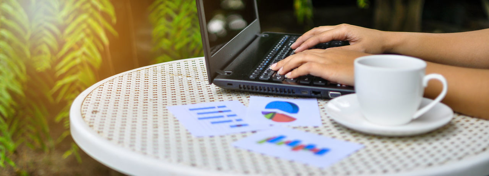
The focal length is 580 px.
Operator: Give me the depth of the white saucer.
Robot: Its depth is about 683 millimeters.
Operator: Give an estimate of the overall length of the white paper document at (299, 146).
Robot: It comes to about 143 millimeters.
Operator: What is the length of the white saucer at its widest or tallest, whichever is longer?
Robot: It measures roughly 145 millimeters.
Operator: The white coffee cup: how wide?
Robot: About 79 millimeters, judging by the image.
